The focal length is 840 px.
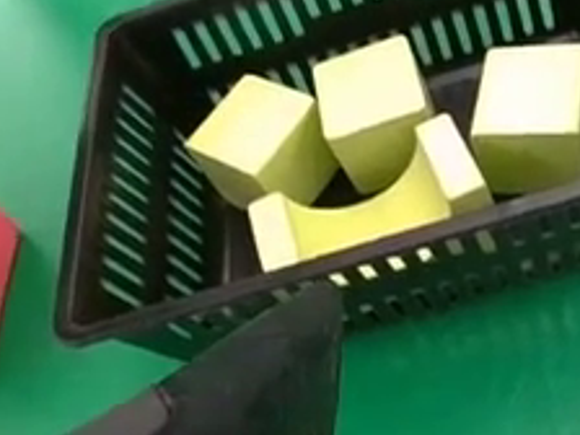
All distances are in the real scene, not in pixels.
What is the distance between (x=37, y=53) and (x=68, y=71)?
2.5 cm

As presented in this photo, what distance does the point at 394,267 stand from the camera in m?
0.191

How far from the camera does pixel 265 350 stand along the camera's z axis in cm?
8.5

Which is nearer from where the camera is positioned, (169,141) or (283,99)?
(283,99)

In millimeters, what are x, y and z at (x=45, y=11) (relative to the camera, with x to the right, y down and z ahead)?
(-104, -90, 386)

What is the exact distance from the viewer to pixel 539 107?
208mm

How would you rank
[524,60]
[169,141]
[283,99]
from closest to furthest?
[524,60], [283,99], [169,141]

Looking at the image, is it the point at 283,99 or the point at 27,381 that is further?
the point at 27,381

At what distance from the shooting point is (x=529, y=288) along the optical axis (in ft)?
0.711

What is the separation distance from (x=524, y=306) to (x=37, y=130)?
0.206 metres

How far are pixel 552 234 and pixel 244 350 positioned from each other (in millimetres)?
118

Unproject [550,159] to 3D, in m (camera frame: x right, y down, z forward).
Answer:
(0.068, -0.015, 0.214)

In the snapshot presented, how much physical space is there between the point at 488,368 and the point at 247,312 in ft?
0.206

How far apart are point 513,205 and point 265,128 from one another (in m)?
0.081

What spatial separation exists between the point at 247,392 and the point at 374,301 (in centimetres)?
13.7

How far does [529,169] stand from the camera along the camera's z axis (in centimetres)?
22.0

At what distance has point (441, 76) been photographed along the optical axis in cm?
26.5

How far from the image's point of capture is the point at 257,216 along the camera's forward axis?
22.6 cm

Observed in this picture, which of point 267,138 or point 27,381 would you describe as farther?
point 27,381

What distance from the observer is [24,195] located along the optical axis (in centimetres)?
32.0

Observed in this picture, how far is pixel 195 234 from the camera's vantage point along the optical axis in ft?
0.826

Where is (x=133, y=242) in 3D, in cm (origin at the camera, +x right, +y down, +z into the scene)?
(-3.9, 0.6, 22.8)

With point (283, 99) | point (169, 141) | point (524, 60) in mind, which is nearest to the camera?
point (524, 60)
